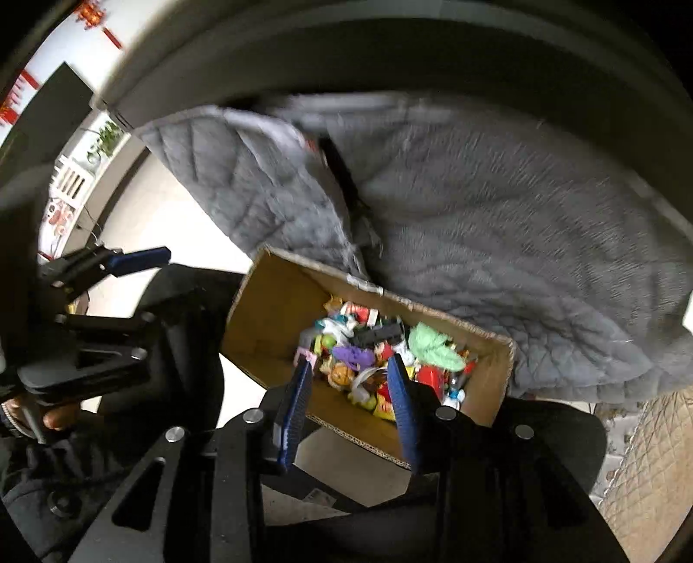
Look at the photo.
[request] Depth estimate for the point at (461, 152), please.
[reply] about 14.1 centimetres
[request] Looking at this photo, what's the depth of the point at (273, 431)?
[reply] about 6.8 centimetres
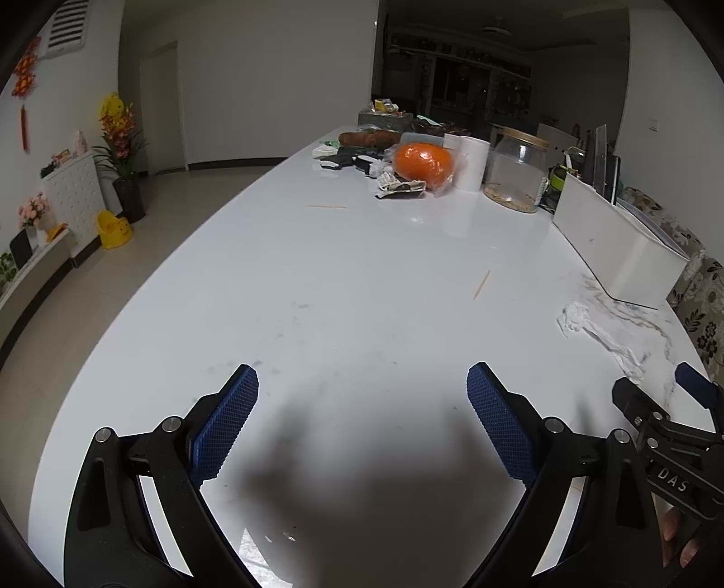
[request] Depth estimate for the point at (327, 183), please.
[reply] about 44.6 centimetres
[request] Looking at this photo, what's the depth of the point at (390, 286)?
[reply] about 25.0 centimetres
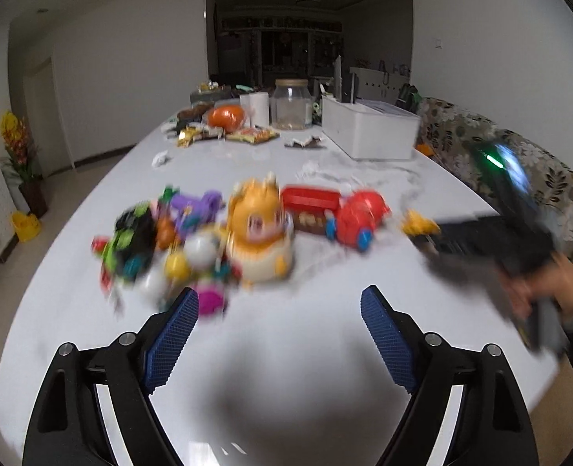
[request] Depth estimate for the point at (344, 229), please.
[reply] about 24.2 centimetres
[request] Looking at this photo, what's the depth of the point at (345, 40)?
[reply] about 434.0 centimetres
